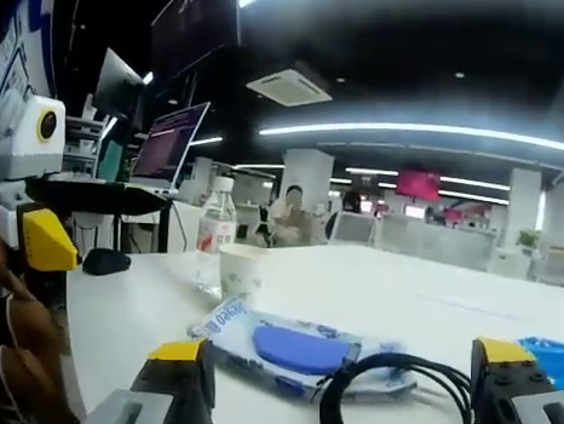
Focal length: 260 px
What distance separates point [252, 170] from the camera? about 531.7 centimeters
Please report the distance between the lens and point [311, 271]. about 60.1 centimeters
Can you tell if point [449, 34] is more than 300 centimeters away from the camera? no
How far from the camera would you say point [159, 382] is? about 6.9 centimeters
